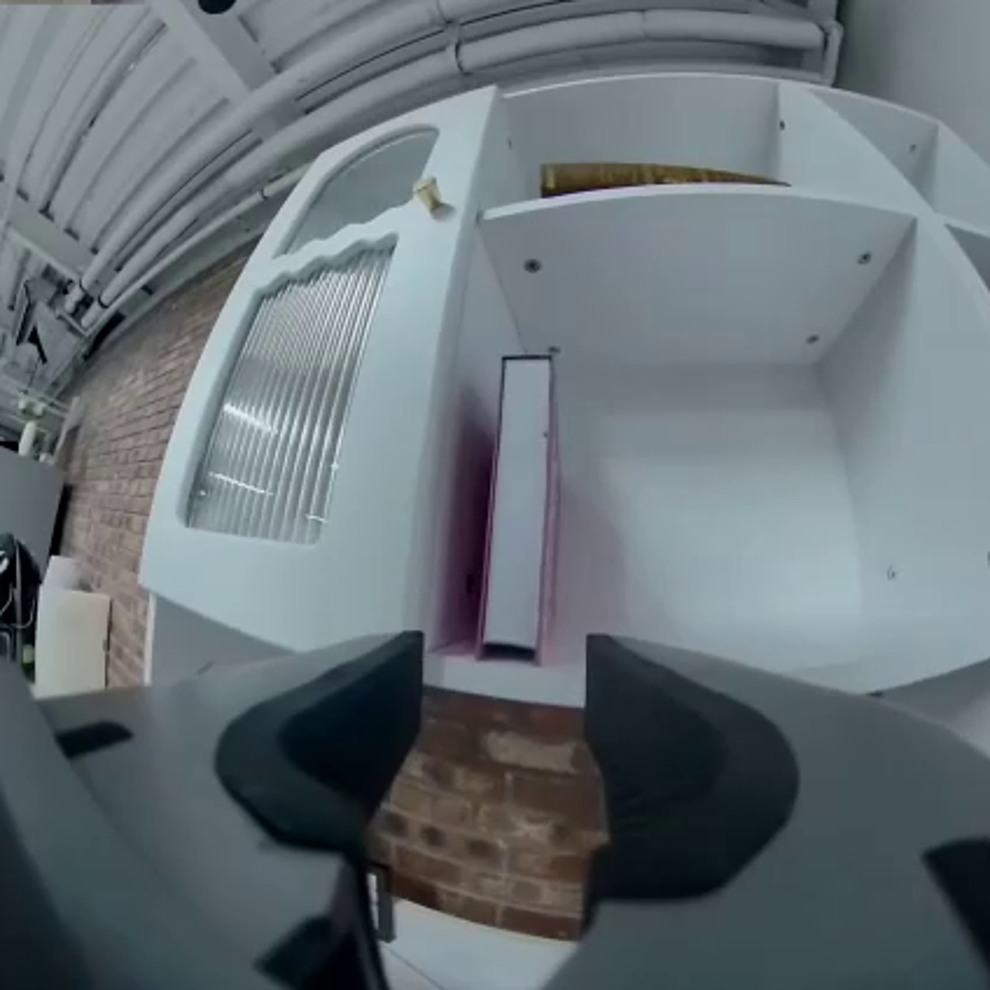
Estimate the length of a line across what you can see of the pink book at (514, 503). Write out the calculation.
Actual size ≈ 3.1 cm
Opposite edges: (490, 502), (553, 507)
Size in the image = √((553 - 490)² + (507 - 502)²) = 63 px
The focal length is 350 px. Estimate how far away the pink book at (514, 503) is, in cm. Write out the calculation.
Depth = focal length · actual size / size in the image = 350 · 3.1 / 63 = 17.2 cm
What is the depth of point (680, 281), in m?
0.290
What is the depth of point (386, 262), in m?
0.252
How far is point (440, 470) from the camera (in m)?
0.184
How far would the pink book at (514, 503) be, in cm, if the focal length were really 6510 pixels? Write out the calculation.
Depth = focal length · actual size / size in the image = 6510 · 3.1 / 63 = 320.3 cm
